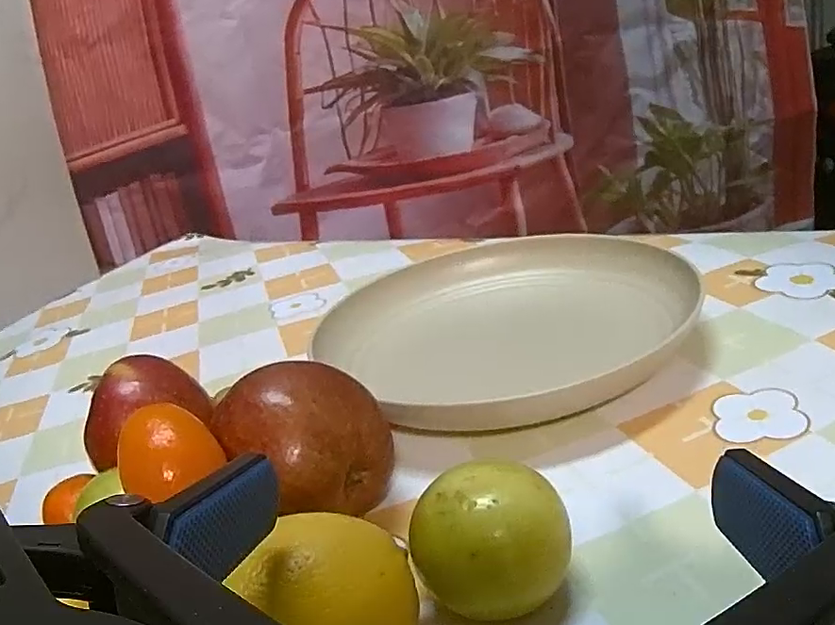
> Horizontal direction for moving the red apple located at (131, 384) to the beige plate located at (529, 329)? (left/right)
right
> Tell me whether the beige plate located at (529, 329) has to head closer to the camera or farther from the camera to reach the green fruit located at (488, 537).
closer
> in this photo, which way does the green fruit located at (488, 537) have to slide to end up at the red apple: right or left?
left
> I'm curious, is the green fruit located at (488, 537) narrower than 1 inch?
no
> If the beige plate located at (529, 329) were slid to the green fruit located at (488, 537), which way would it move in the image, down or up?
down
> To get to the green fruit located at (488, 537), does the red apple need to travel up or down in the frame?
down
